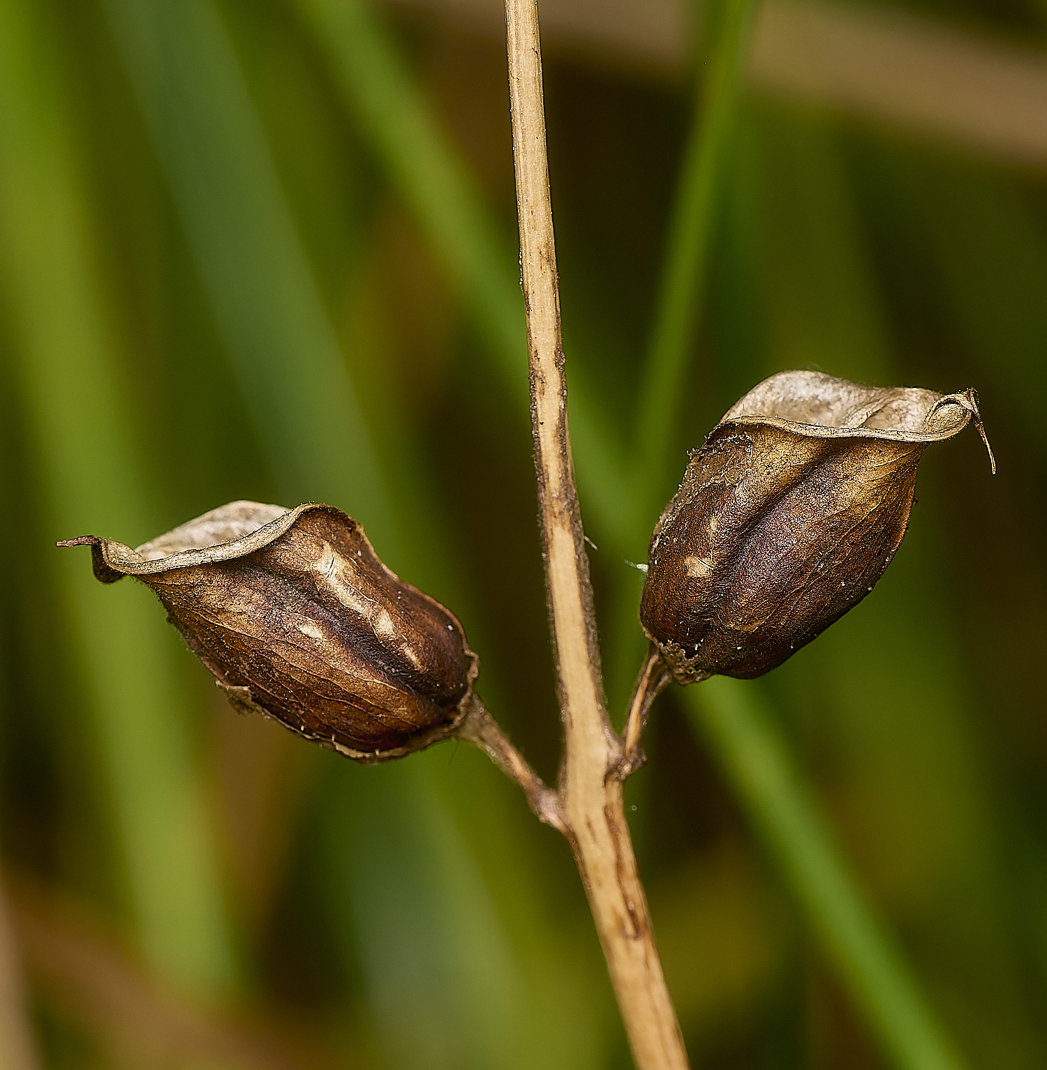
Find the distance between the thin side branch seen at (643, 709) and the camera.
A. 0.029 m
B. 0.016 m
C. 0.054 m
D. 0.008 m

C

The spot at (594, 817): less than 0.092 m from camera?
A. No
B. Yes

B

